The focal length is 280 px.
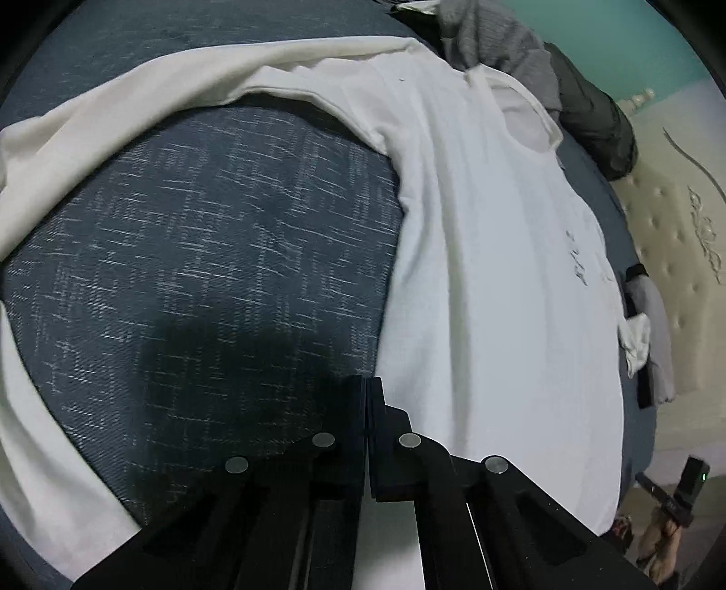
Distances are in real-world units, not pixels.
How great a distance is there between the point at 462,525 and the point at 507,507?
0.045 ft

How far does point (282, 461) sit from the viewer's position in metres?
0.066

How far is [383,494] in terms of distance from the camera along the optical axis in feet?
0.199

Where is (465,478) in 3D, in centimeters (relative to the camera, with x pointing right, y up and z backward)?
(2.7, -4.6, -6.2)

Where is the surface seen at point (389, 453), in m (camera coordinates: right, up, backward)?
(0.007, -0.042, -0.072)

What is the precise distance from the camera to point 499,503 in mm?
49

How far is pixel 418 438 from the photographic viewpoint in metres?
0.076

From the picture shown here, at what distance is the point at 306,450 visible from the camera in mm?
71

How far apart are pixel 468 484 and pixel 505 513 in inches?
0.60

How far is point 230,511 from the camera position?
0.153 feet

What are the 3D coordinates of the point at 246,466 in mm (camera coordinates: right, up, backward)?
(-32, -43, -62)

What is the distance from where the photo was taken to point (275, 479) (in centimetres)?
5.9

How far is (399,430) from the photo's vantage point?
0.082 metres

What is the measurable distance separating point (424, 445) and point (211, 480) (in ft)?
0.200

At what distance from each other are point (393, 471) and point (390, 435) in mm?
15

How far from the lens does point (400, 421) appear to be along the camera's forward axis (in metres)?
0.087

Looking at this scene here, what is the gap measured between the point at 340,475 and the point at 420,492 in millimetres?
22
